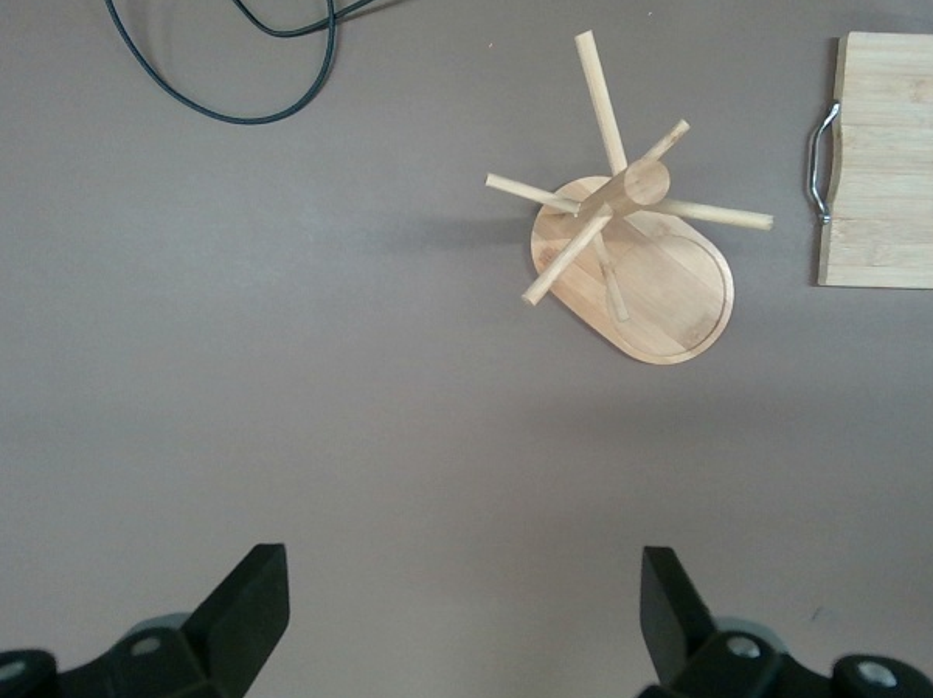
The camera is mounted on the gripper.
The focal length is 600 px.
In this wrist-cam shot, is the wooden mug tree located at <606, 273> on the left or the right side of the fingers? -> right
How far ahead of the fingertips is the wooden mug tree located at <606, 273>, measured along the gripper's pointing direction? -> 328 mm
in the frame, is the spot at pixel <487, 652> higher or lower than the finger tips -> lower
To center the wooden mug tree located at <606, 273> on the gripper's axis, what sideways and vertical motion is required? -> right: 93 mm, up: 98 mm
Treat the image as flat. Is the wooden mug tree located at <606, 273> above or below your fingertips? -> above
